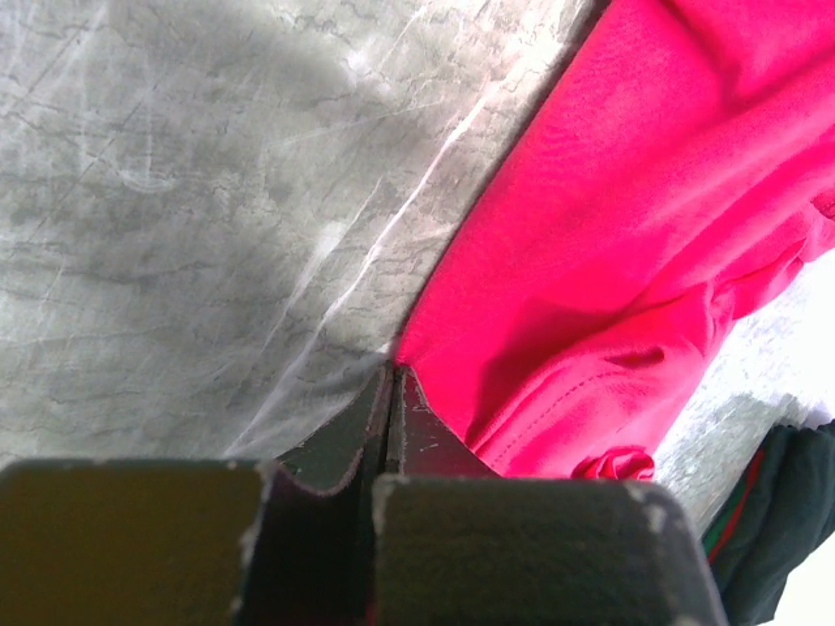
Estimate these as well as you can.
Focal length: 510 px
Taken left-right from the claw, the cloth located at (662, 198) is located 0.085 m to the right.
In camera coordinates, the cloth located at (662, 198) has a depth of 0.164 m.
